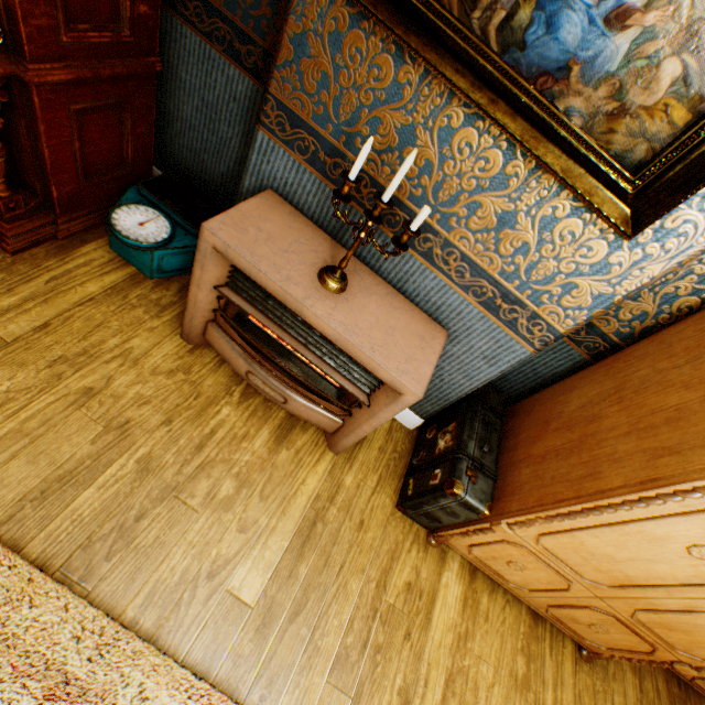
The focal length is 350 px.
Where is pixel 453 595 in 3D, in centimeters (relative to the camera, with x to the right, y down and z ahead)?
(60, 145, 211)

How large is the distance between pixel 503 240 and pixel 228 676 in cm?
219

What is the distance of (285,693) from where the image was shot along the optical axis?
1537mm

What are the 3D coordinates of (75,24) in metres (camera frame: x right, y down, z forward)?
(-1.18, -1.40, 1.50)

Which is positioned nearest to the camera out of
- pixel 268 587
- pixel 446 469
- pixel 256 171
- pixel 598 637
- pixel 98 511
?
pixel 98 511

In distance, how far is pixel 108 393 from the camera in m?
1.81

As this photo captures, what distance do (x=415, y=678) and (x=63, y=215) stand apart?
125 inches

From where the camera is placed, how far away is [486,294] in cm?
171

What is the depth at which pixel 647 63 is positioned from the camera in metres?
1.04

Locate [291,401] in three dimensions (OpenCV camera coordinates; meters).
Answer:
(-0.35, 0.28, 2.03)

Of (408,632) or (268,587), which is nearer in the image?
(268,587)

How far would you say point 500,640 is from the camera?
6.91 ft

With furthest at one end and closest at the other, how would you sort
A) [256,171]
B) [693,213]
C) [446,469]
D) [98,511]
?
[446,469] → [256,171] → [98,511] → [693,213]

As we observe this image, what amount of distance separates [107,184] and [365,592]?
2.81m

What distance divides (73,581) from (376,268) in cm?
191

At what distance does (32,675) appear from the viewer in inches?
48.0

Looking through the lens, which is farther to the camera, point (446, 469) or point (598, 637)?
point (598, 637)

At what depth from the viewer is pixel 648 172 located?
1.16 meters

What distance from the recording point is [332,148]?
1.59 meters

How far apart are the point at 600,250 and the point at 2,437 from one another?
2.62m

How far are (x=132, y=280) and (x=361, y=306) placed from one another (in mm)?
1514

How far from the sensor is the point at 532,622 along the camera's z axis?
7.43 feet
